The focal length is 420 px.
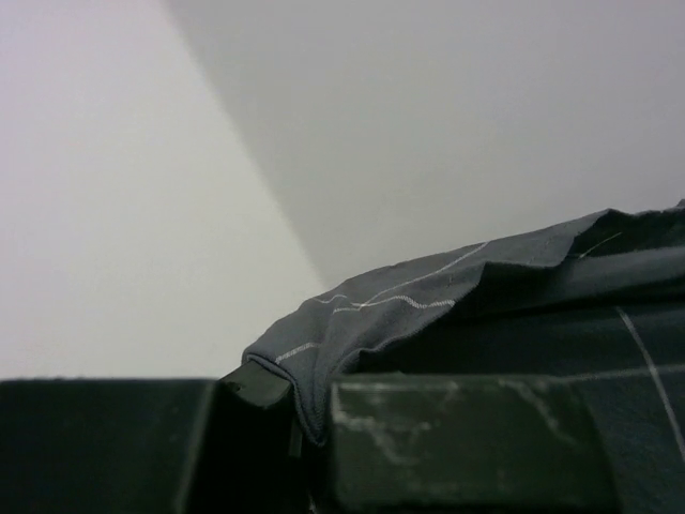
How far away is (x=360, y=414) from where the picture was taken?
0.032 m

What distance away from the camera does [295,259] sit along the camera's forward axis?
611 millimetres

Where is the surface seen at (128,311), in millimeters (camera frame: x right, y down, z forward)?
(-273, 61, 524)

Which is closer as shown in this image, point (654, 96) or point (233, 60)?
point (654, 96)

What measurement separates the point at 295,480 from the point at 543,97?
48.9 centimetres

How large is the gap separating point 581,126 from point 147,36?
54.7cm

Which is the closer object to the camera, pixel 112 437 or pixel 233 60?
pixel 112 437

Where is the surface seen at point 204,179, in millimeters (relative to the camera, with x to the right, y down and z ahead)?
(-188, -112, 559)

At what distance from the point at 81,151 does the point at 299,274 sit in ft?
1.043

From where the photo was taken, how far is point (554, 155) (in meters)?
0.463

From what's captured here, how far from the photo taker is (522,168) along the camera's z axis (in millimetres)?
484

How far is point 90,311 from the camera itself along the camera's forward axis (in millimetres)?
520

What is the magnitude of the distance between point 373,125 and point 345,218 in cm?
13.9

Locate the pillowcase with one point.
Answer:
[428,311]

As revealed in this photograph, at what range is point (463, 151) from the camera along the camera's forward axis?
0.508 m

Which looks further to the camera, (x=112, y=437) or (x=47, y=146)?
(x=47, y=146)

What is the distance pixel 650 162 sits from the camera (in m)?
0.424

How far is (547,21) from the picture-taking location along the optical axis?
422 mm
